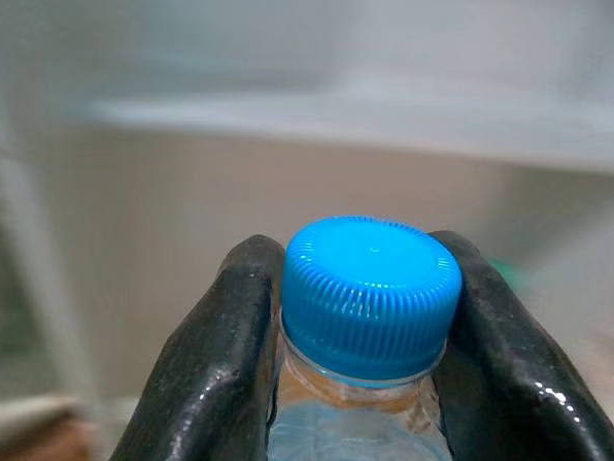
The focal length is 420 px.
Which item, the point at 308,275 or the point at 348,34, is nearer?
the point at 308,275

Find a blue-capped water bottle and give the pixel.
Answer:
(370,294)

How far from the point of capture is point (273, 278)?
2.85 inches

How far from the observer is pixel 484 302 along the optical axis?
0.066m

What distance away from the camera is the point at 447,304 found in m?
0.066

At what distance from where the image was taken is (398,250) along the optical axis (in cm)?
7.3

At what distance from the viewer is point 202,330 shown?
0.062m

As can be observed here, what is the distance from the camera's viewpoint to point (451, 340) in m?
0.071

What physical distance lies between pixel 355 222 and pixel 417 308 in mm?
25

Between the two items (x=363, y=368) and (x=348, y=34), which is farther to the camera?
(x=348, y=34)

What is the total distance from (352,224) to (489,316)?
3.0cm

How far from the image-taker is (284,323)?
7.2cm

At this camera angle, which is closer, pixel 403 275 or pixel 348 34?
pixel 403 275

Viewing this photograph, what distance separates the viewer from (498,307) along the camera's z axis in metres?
0.065

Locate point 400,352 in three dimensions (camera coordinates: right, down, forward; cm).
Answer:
(1.5, 1.9, 6.5)

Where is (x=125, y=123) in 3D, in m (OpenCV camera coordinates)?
(-0.084, -0.050, 0.191)
